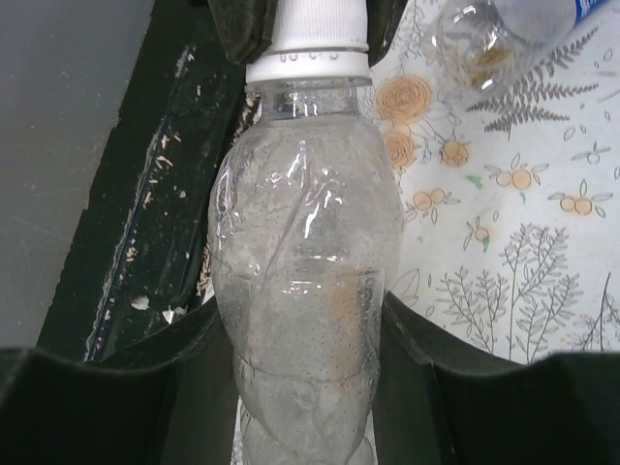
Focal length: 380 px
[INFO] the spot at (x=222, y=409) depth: 9.8 cm.
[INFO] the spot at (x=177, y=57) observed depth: 35.1 cm.
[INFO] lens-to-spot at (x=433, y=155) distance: 25.6 cm.
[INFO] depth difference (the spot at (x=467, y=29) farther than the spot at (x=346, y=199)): 16.1 cm.
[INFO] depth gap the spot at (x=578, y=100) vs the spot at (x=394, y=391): 14.9 cm.
